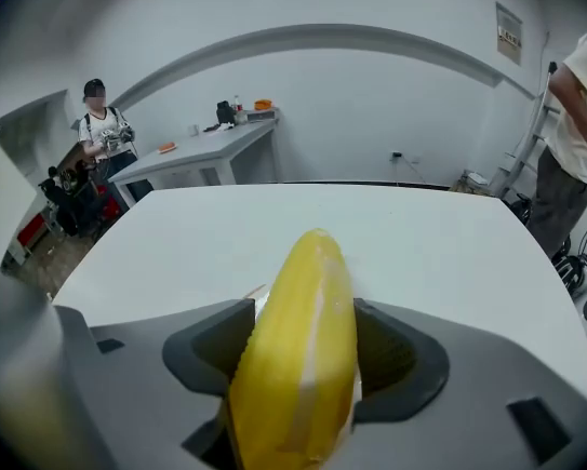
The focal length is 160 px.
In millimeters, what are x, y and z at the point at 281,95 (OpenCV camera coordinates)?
(-118, -1203, 1135)

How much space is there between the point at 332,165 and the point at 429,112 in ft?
3.630

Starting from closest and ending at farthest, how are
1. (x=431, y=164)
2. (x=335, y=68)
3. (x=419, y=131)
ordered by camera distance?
(x=335, y=68)
(x=419, y=131)
(x=431, y=164)

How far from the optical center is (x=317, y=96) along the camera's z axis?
1108mm

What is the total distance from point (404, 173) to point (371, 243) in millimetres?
1833

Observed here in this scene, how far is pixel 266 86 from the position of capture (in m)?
1.089

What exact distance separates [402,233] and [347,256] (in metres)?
0.084

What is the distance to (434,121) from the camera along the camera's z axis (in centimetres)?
102.2

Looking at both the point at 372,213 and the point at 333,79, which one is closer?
the point at 372,213

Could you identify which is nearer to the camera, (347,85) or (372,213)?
(372,213)

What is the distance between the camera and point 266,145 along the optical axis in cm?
146.1

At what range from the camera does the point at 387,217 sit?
0.688 ft

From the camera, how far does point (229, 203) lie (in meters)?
0.270

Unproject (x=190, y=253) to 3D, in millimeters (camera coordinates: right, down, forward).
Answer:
(-133, 25, 195)

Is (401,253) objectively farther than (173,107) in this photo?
No

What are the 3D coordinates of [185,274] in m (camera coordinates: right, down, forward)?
(-0.124, 0.048, 0.171)

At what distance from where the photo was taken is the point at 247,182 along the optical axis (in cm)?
180.1

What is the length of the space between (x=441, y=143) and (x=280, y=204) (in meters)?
1.963

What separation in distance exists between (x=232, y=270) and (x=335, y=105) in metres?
1.567

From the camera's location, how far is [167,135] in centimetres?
147.7

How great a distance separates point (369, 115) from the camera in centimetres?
114.3

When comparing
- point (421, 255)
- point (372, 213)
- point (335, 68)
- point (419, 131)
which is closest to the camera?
point (421, 255)

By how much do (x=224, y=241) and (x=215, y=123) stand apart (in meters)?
1.769
